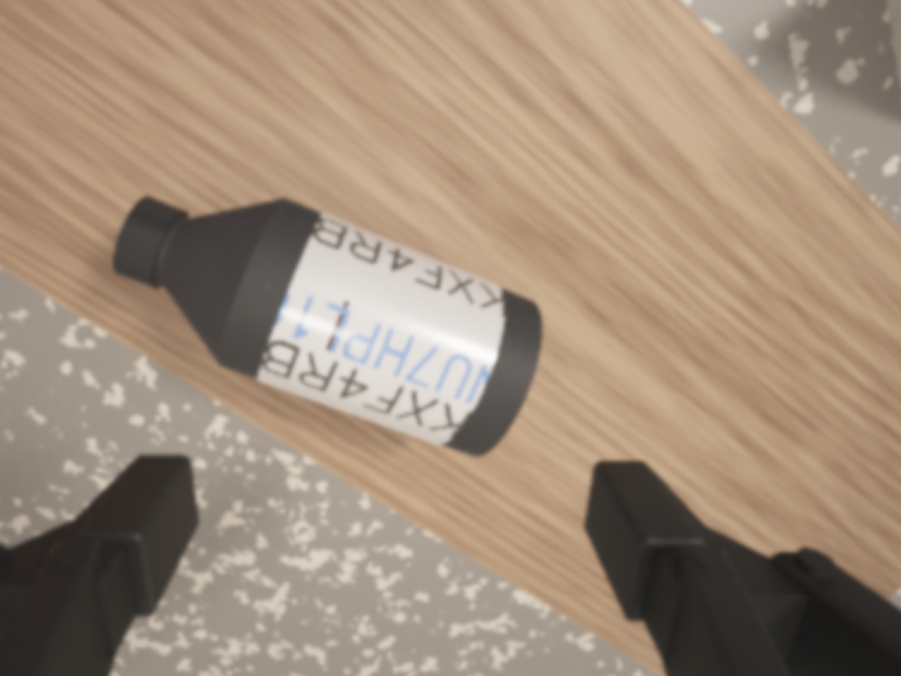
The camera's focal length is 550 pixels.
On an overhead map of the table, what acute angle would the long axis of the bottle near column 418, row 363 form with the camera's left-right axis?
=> 25°
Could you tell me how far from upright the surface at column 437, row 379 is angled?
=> 85°
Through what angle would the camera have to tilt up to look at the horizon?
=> 67°
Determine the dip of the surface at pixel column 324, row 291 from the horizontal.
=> 29°
